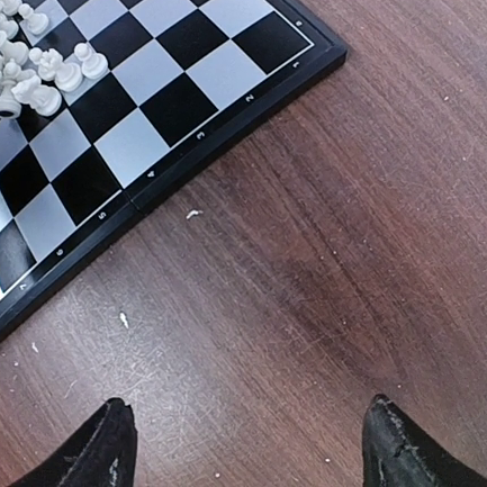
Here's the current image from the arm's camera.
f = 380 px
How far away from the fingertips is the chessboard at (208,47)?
I estimate 7.1 inches.

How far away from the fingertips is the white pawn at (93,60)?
I estimate 7.6 inches.

